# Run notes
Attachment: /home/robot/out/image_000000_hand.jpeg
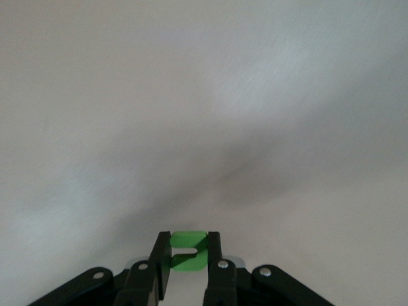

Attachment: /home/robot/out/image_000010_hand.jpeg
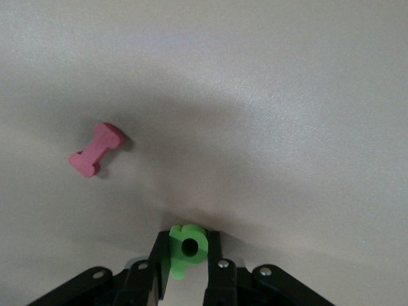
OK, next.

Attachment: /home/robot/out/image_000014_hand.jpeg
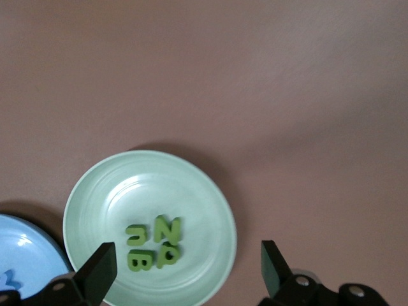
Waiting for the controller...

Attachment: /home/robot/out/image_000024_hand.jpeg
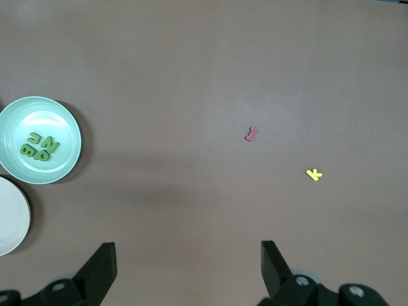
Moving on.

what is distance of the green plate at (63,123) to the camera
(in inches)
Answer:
Around 22.4 in.
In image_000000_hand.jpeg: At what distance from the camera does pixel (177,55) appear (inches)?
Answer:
7.9 in from the camera.
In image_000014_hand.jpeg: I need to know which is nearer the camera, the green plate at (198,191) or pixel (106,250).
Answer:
It's pixel (106,250).
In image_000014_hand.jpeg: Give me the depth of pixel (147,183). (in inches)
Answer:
Roughly 11.3 in.
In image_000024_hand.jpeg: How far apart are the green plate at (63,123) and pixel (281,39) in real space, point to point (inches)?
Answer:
Looks like 21.3 in.
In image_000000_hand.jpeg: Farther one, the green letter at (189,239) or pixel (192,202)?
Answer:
Pixel (192,202), it's more distant.
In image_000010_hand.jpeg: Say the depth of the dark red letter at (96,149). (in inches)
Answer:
Its depth is about 5.5 in.
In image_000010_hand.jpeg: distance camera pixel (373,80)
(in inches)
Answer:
It's roughly 5.6 in from the lens.
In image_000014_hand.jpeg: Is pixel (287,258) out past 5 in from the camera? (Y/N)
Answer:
Y
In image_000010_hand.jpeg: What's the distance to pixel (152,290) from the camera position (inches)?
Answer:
Maybe 3.8 in.
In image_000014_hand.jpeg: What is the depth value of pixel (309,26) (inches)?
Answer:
Roughly 10.1 in from the viewpoint.
